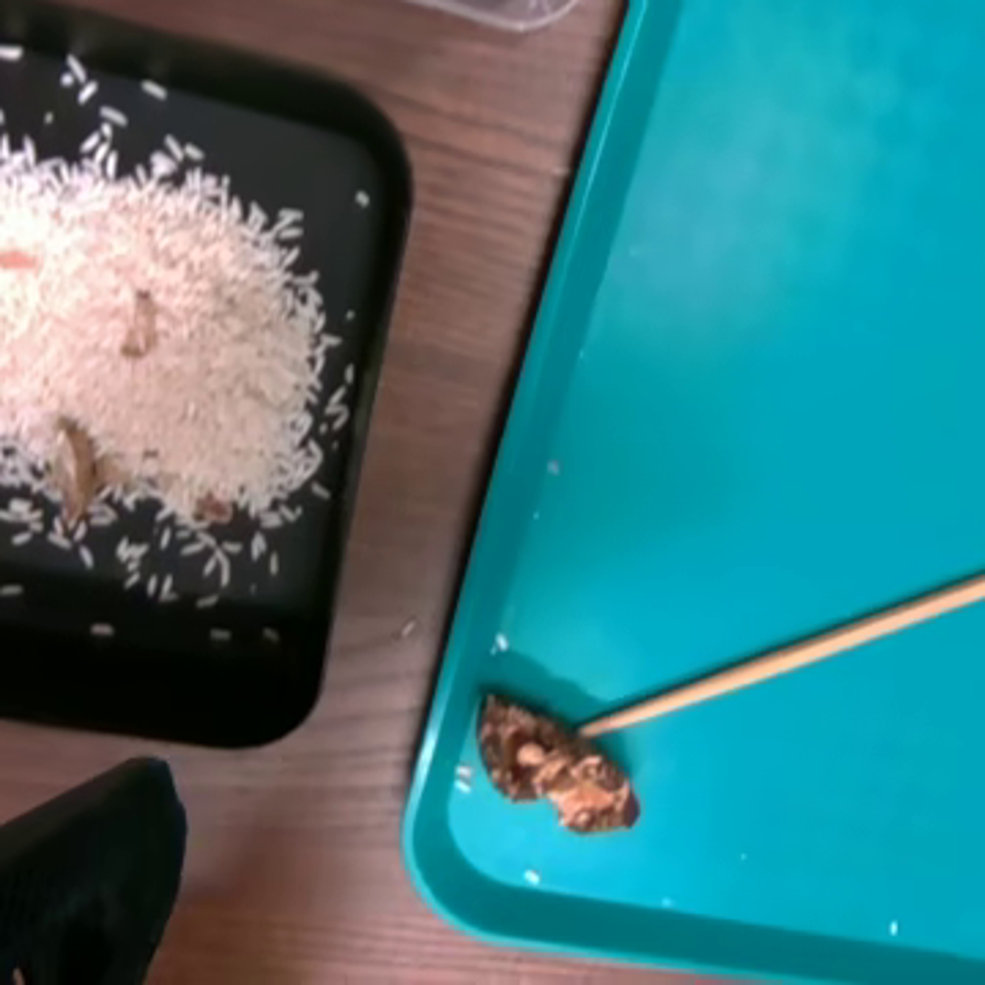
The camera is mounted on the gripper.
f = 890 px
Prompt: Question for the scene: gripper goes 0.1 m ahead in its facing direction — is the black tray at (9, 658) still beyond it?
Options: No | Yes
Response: Yes

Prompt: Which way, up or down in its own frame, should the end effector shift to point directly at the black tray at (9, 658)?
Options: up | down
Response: down

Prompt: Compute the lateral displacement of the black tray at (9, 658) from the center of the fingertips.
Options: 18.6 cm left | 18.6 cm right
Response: 18.6 cm left

